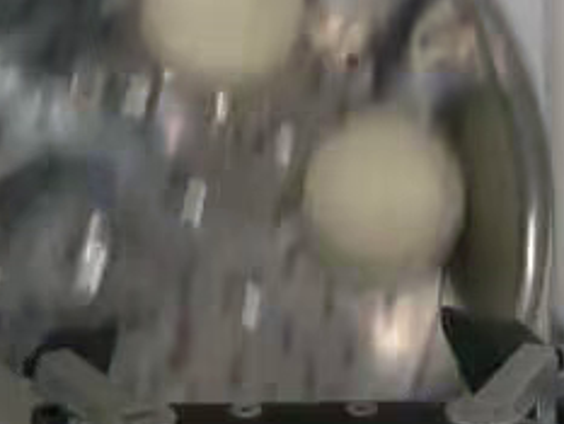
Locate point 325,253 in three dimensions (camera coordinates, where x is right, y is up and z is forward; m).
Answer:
(0.019, -0.018, 0.366)

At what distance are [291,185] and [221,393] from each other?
9.8 cm

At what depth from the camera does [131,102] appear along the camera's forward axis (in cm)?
35.4

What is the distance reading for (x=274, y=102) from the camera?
376mm

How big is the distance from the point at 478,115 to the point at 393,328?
0.345ft

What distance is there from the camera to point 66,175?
339 mm

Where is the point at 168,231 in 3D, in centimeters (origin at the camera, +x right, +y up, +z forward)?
(-5.0, -0.8, 35.2)

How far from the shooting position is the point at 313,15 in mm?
386

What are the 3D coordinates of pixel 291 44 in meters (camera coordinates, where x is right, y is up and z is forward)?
(0.004, 0.079, 0.373)

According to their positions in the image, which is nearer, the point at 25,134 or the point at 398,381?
the point at 25,134

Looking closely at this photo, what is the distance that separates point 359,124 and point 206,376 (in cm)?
13.2

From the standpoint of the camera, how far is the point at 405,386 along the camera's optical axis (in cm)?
37.6

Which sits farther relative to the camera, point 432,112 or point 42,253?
point 432,112

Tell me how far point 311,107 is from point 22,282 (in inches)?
6.03

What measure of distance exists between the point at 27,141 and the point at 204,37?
0.089 metres

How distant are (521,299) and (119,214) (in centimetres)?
17.1

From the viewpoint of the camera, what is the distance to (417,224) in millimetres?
350

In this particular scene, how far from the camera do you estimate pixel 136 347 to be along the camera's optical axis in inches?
13.42

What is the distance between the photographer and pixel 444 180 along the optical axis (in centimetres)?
35.3

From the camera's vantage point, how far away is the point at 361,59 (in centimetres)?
38.6

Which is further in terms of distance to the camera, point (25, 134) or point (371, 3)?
point (371, 3)
